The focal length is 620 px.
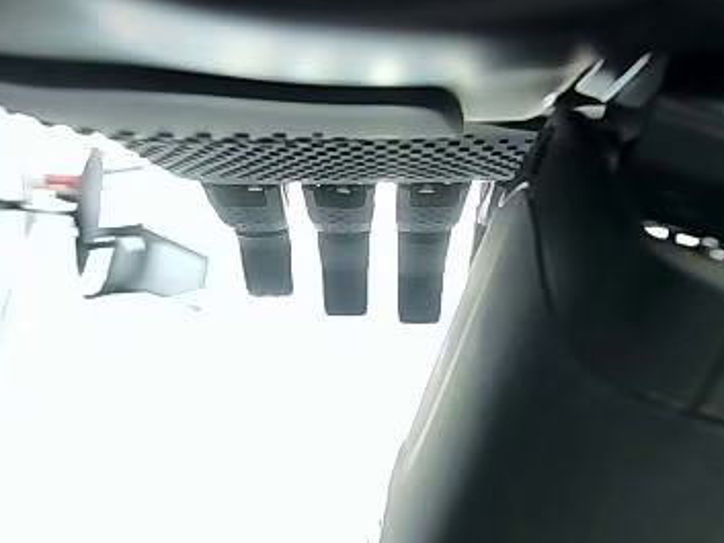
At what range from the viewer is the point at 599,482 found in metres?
0.065

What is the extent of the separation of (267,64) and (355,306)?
14.8 centimetres

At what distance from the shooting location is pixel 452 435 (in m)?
0.073

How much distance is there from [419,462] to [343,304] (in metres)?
0.120

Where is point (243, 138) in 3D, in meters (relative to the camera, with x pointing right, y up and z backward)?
(-0.015, 0.017, -0.079)

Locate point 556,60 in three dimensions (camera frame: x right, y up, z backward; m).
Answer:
(0.016, 0.018, -0.052)

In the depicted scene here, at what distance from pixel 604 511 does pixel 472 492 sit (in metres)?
0.014

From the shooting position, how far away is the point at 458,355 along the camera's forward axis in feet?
0.246

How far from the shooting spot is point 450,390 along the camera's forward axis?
7.5 cm

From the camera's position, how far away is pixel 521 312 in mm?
64

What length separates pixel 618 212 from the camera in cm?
5.9

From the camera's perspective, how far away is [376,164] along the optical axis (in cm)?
10.3

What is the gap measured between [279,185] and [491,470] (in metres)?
0.075

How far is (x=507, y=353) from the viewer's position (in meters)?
0.066

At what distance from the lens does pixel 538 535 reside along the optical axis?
6.9 centimetres

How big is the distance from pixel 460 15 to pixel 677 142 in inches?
1.01

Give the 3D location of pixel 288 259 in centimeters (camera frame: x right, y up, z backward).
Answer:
(-2.1, 0.3, -17.4)
